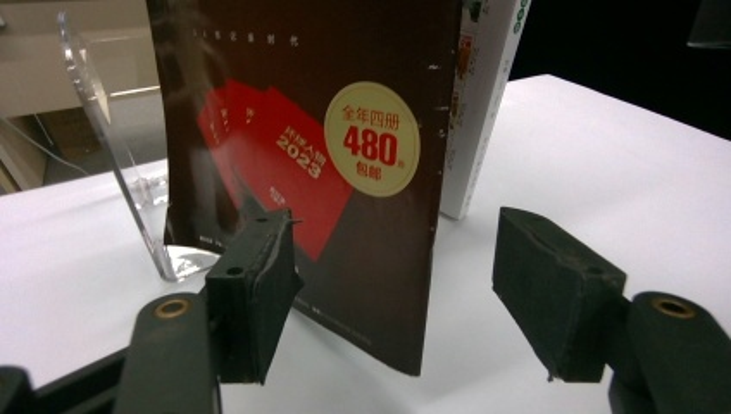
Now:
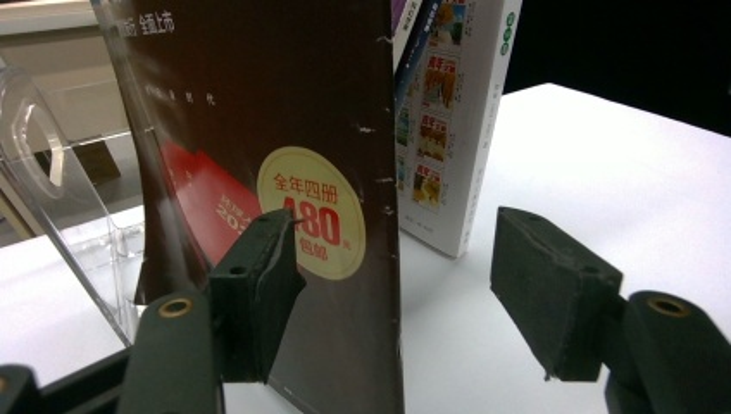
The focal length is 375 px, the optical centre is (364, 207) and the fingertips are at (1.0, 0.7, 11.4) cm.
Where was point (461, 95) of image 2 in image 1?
[474, 68]
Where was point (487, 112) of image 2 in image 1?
[496, 85]
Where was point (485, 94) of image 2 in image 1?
[496, 67]
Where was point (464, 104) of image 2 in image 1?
[477, 76]
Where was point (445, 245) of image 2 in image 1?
[448, 209]
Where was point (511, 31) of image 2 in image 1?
[524, 12]
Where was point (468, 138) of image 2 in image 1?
[477, 107]
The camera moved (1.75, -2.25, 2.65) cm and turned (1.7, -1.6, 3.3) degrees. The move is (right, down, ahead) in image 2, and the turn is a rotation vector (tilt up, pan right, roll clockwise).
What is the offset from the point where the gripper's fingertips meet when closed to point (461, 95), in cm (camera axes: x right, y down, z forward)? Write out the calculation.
In image 1: (474, 68)
Lens distortion: small
With the camera's turn undone = (474, 68) rotated by (-1.7, 1.6, -3.3) degrees = (476, 73)
Disparity in y = 73 - 95 = -22 px
Pixels from centre = 73 - 207 = -134 px
Depth = (focal length · move down - pixels from centre · move ahead) / disparity = (375 · (-2.25) - (-134) · 2.65) / (-22) = (-843.75 - (-355.1)) / (-22) = -488.65 / (-22) = 22.2 cm
Right of the camera = (x - centre x) · depth / focal length = (461 - 364) · 22.2 / 375 = 5.7 cm
Down from the camera = (y - centre y) · depth / focal length = (95 - 207) · 22.2 / 375 = -6.6 cm
Offset = (right, down, depth) - fingertips = (5.7, -6.6, 22.2) - (1.0, 0.7, 11.4) = (4.7, -7.3, 10.8) cm
If I closed now, would that point be between the fingertips? no
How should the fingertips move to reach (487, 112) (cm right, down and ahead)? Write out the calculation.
In image 1: (496, 85)
Lens distortion: small
With the camera's turn undone = (496, 85) rotated by (-1.7, 1.6, -3.3) degrees = (500, 88)
Disparity in y = 88 - 112 = -24 px
Pixels from centre = 88 - 207 = -119 px
Depth = (focal length · move down - pixels from centre · move ahead) / disparity = (375 · (-2.25) - (-119) · 2.65) / (-24) = (-843.75 - (-315.35)) / (-24) = -528.4 / (-24) = 22.0 cm
Right of the camera = (x - centre x) · depth / focal length = (487 - 364) · 22.0 / 375 = 7.2 cm
Down from the camera = (y - centre y) · depth / focal length = (112 - 207) · 22.0 / 375 = -5.6 cm
Offset = (right, down, depth) - fingertips = (7.2, -5.6, 22.0) - (1.0, 0.7, 11.4) = (6.2, -6.3, 10.6) cm
If I closed now, would that point be between the fingertips? no
